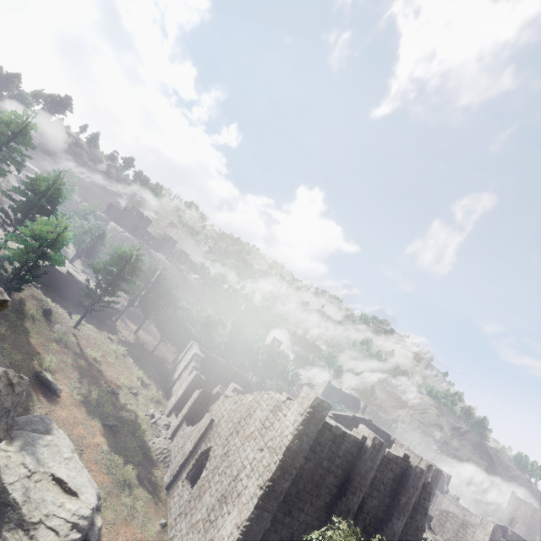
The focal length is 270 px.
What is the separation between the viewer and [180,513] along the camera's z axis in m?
17.9

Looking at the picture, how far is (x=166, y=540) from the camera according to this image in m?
17.0

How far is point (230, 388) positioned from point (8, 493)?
23440 mm

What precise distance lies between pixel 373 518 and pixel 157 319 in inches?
1579

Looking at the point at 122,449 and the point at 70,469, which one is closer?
the point at 70,469

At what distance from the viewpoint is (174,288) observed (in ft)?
161

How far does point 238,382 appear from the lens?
43.6m

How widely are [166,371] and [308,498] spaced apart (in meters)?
34.3

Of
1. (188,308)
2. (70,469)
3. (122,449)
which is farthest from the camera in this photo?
(188,308)

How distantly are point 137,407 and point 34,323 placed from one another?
41.1ft

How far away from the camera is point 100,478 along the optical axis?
17344 millimetres

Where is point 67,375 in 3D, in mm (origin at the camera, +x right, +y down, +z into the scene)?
(-17345, 8979, 23078)

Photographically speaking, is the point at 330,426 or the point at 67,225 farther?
the point at 67,225

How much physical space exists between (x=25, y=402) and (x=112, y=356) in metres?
15.1

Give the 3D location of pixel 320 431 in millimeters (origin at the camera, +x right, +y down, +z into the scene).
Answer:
(2792, 8939, 15016)

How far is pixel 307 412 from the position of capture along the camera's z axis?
1424 cm

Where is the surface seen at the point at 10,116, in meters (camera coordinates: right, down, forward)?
(-32.97, -19.57, 34.31)

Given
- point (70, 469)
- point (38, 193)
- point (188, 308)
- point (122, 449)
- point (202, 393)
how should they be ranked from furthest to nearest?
1. point (188, 308)
2. point (38, 193)
3. point (202, 393)
4. point (122, 449)
5. point (70, 469)

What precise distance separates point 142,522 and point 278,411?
36.1 feet

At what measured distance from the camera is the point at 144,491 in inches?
753

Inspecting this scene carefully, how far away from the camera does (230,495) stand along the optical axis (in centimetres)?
1539

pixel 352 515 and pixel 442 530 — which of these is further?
pixel 442 530

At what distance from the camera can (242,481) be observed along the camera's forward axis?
15.4m
